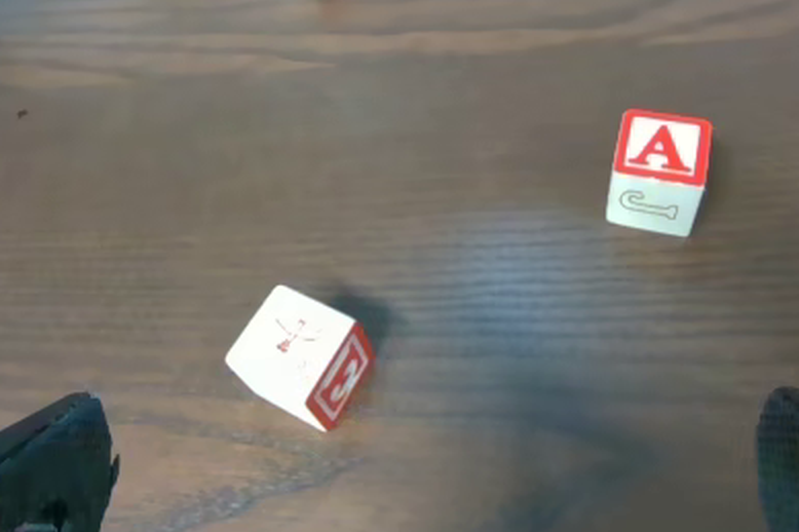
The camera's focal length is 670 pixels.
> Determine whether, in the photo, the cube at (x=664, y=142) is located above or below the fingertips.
above
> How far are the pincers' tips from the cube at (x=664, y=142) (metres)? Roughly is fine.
approximately 0.16 m
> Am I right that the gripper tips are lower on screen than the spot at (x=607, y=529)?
no
